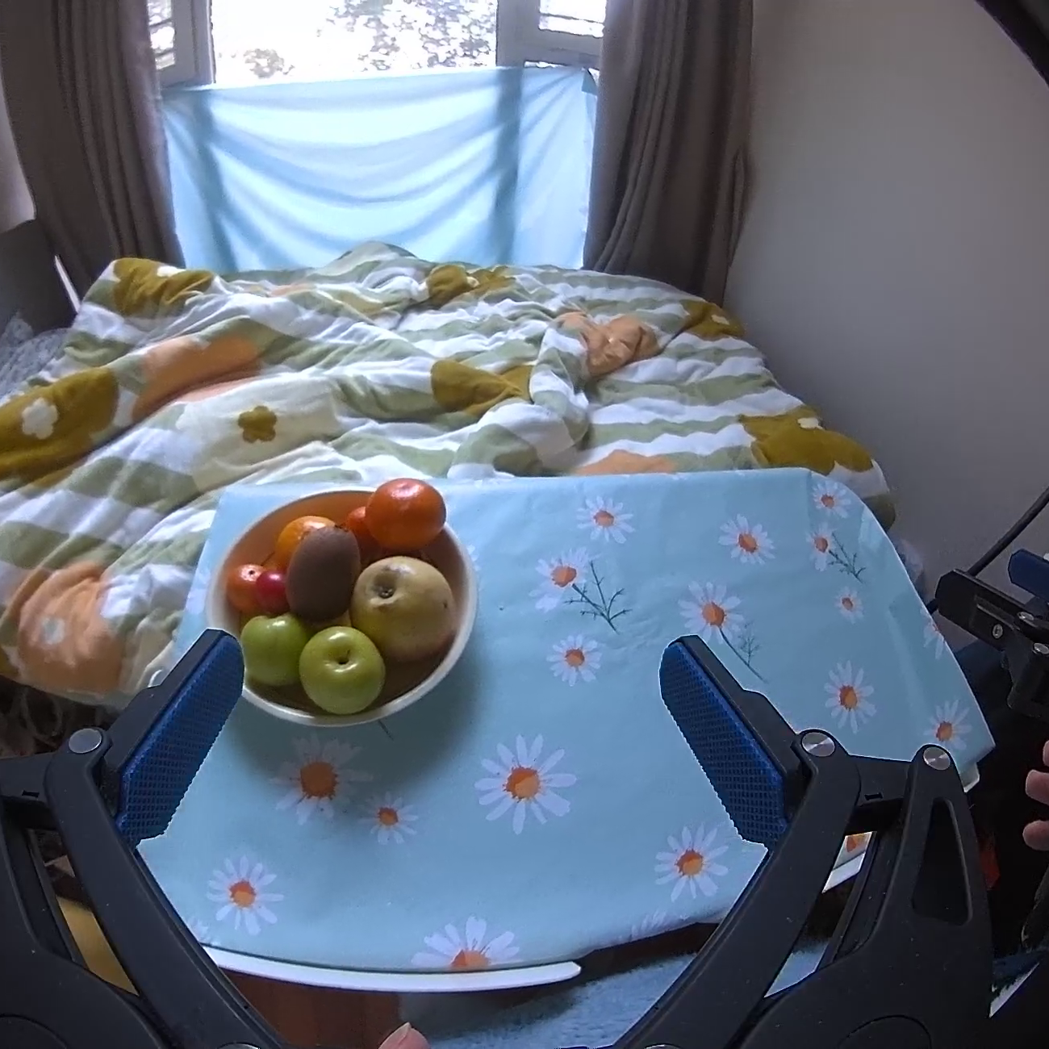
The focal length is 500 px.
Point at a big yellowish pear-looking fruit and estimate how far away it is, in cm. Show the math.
Location: (402, 608)
Opposite edges: (350, 609), (457, 609)
Apparent size = 457 - 350 = 107 px
True size: about 7.0 cm
Distance from the camera = focal length * true size / apparent size = 500 * 7.0 / 107 = 32.7 cm
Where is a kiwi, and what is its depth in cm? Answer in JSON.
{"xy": [321, 571], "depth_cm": 31.4}
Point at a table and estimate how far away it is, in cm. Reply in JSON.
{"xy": [620, 808], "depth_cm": 26.6}
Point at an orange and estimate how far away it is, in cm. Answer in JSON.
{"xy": [406, 513], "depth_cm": 34.3}
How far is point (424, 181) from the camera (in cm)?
130.0
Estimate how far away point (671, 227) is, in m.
1.272
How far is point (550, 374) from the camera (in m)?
0.823
